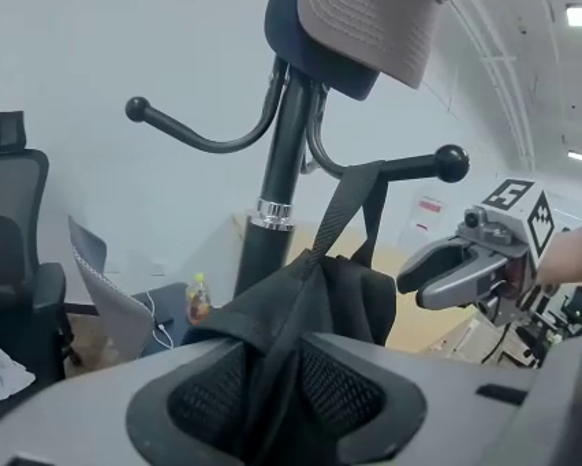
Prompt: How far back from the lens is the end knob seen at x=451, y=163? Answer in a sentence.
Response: From the viewpoint of this photo, the end knob seen at x=451, y=163 is 9.9 centimeters away.

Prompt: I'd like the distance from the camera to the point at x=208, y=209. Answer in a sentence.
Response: Looking through the camera, the point at x=208, y=209 is about 108.3 centimeters away.

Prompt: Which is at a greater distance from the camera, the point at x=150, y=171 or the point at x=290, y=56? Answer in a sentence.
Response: Depth comparison of the point at x=150, y=171 and the point at x=290, y=56: the farther is the point at x=150, y=171.

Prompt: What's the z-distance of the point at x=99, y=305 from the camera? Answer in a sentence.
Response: From the lens, the point at x=99, y=305 is about 33.4 centimeters away.

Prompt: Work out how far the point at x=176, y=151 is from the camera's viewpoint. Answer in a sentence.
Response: The distance from the camera to the point at x=176, y=151 comes out to 90.1 centimeters.

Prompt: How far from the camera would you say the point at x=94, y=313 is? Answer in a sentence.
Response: The camera sees the point at x=94, y=313 at a depth of 87.0 centimeters.

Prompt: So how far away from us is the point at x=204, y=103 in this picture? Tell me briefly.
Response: The camera depth at the point at x=204, y=103 is 87.4 centimeters.

